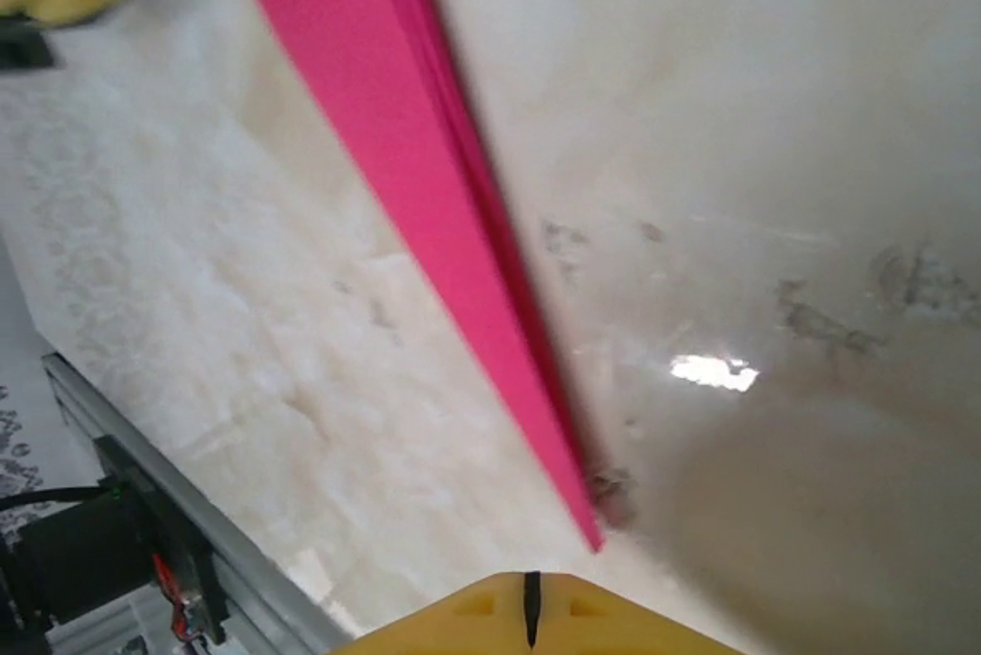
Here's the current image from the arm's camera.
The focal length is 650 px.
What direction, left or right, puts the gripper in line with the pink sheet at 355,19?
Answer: left
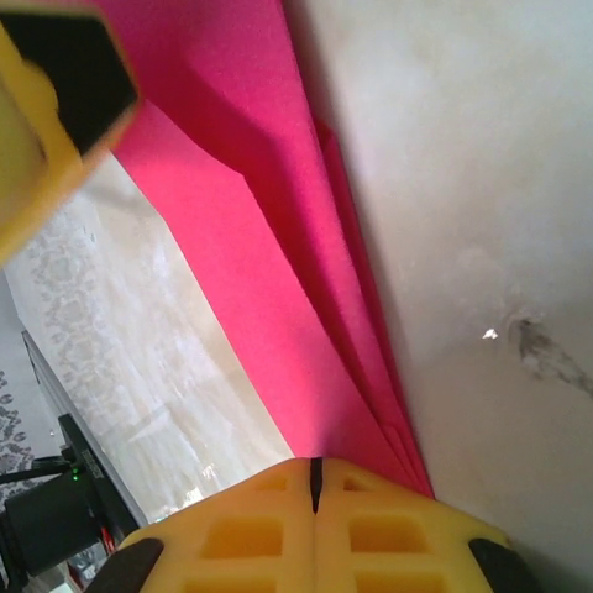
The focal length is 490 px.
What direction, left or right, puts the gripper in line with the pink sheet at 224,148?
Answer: left
